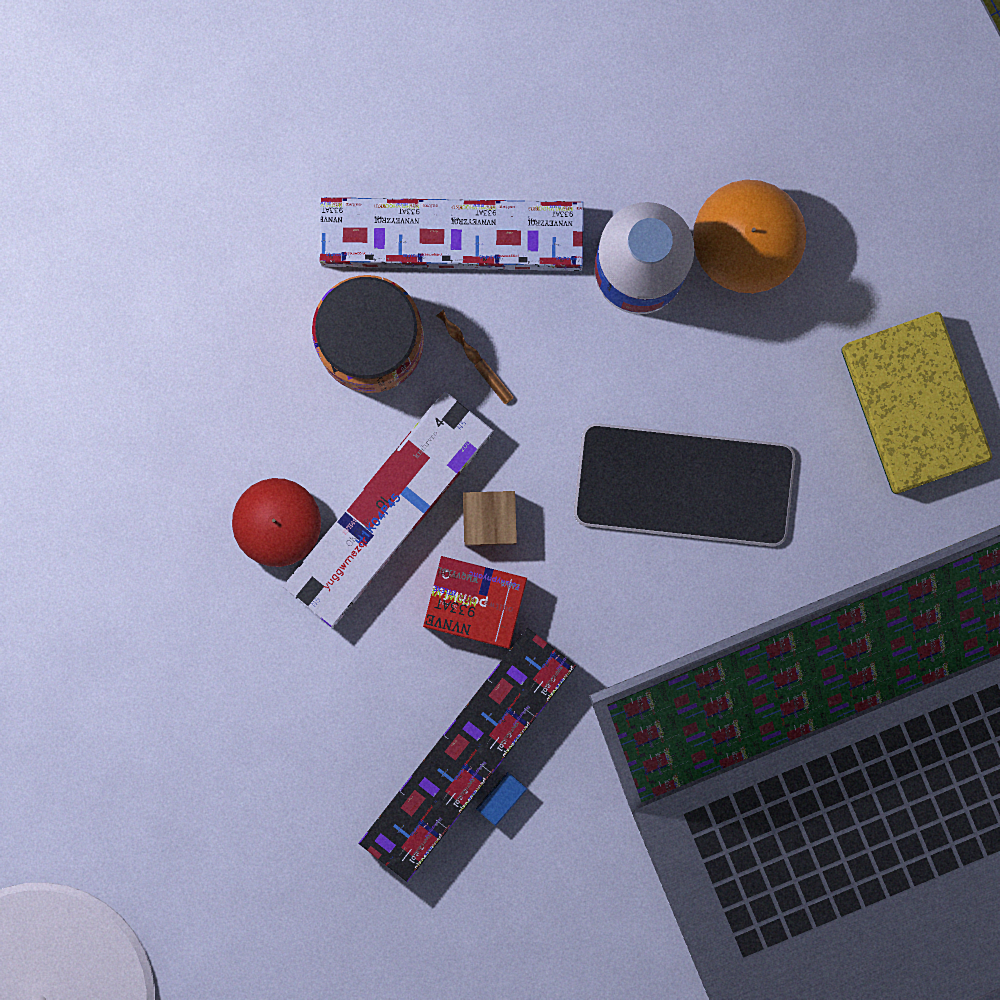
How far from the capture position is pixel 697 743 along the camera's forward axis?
2712mm

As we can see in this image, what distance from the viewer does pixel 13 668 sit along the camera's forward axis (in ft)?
9.153

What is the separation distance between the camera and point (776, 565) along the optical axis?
2.794 metres

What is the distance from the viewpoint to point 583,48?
2.810 meters

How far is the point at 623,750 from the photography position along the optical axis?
2676 millimetres

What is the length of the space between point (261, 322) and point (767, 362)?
14.46 inches

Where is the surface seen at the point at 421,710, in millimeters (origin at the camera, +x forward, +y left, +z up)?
(2789, 57, -152)

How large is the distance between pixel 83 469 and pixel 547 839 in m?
0.428

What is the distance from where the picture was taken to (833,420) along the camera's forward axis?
2799 mm

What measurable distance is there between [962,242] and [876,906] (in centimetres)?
48.3

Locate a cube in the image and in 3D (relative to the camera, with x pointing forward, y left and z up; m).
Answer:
(489, 518), at (2.758, 0.007, -0.013)

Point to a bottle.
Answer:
[643, 257]

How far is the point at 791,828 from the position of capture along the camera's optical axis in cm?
277.3

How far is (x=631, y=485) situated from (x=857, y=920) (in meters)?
0.351

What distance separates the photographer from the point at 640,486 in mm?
2788

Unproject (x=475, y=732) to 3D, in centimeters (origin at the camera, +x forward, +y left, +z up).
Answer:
(275.1, 1.7, -16.5)
